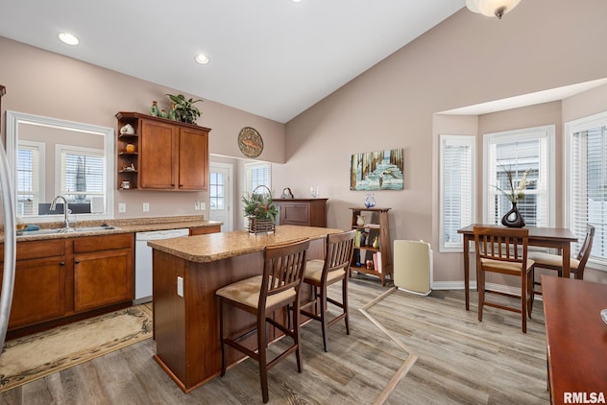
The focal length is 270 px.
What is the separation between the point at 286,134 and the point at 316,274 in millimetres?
3888

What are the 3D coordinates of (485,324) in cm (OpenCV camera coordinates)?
(186, 125, 280)

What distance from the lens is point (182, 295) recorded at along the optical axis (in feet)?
6.05

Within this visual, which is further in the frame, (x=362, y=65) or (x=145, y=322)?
(x=362, y=65)

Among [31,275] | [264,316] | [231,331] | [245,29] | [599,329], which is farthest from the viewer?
[245,29]

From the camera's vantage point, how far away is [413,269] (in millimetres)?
3664

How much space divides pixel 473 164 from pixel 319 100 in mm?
2792

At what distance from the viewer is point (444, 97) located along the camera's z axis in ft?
12.2

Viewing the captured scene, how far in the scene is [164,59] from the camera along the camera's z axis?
11.1 feet

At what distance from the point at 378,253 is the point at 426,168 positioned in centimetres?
141

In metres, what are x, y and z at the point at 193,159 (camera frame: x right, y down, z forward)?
(-1.61, -0.63, 4.00)

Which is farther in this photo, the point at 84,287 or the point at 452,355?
the point at 84,287

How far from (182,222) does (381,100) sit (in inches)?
142

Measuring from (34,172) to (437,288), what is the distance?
17.5ft

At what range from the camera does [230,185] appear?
6604 mm

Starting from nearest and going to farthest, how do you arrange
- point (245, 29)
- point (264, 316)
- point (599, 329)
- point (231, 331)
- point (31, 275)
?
point (599, 329) < point (264, 316) < point (231, 331) < point (31, 275) < point (245, 29)

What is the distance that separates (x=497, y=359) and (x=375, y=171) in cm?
281

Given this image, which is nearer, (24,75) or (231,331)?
(231,331)

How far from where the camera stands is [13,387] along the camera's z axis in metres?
1.85

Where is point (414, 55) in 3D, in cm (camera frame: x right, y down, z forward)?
(161, -215, 398)

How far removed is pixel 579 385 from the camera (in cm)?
73

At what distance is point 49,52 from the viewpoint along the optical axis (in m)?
3.02

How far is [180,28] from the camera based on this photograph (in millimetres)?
2995
